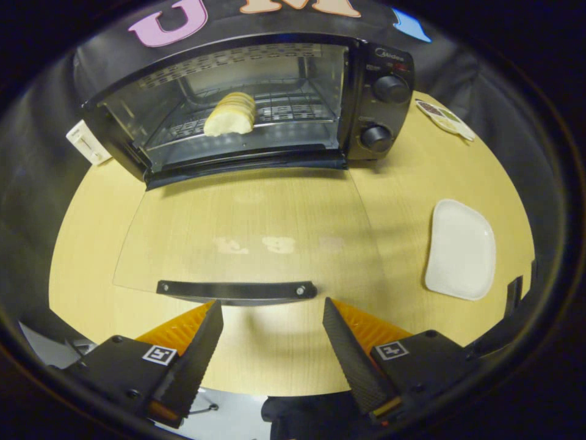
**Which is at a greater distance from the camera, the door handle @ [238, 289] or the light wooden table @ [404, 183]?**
The light wooden table.

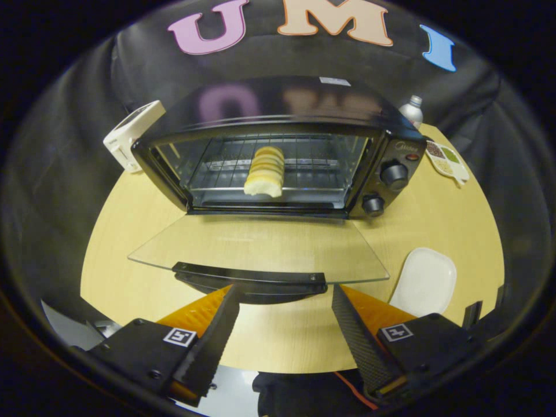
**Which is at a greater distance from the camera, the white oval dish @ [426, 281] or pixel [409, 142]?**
The white oval dish @ [426, 281].

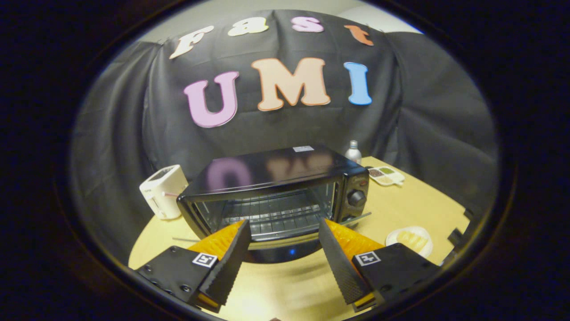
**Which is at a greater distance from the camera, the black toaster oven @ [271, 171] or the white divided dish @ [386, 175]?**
The white divided dish.

